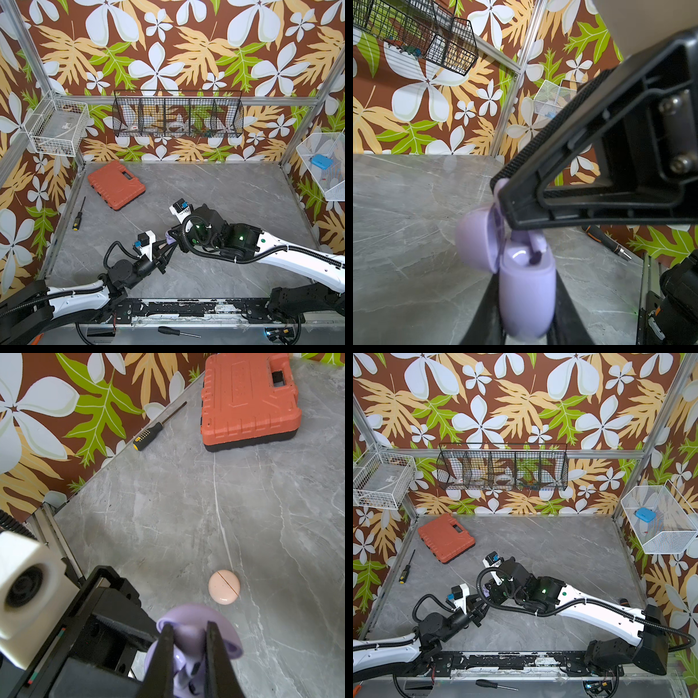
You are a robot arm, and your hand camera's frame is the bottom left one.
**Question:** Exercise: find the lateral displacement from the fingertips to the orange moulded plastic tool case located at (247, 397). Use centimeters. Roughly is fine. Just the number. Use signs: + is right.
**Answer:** 13

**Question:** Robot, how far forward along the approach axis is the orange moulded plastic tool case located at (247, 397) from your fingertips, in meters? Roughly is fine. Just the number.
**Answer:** 0.41

